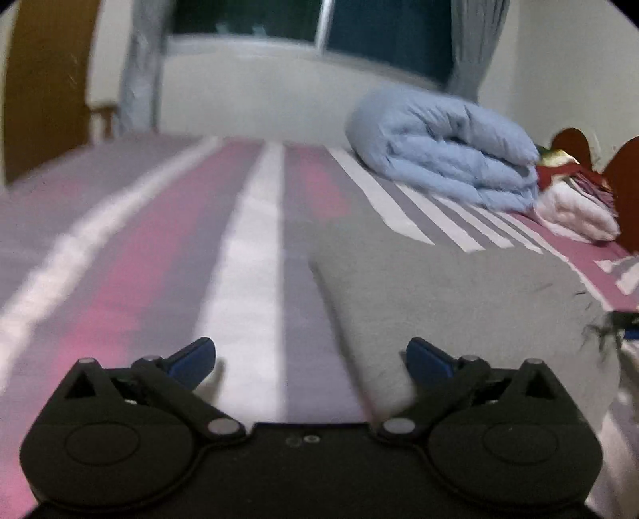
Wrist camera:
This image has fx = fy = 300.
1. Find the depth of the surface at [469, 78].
around 121.0 centimeters
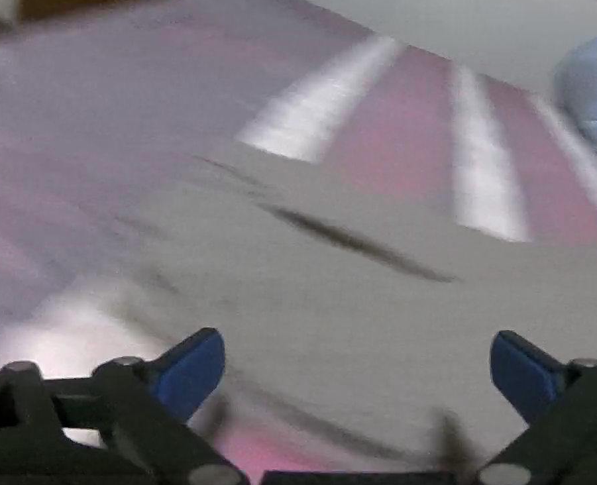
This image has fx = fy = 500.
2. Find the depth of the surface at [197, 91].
around 47.3 centimeters
